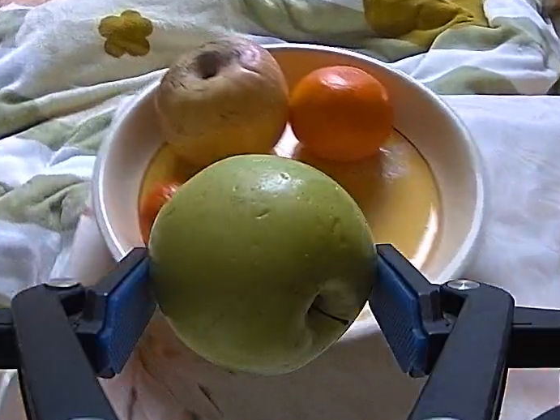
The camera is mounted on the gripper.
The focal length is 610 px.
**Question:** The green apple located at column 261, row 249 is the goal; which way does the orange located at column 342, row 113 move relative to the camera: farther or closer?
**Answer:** Closer.

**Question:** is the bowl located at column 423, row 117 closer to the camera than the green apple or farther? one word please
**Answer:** Farther.

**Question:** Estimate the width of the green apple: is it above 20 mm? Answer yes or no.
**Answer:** Yes.

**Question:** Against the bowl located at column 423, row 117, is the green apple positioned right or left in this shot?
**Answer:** Left.

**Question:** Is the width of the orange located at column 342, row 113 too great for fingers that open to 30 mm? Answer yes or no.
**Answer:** Yes.

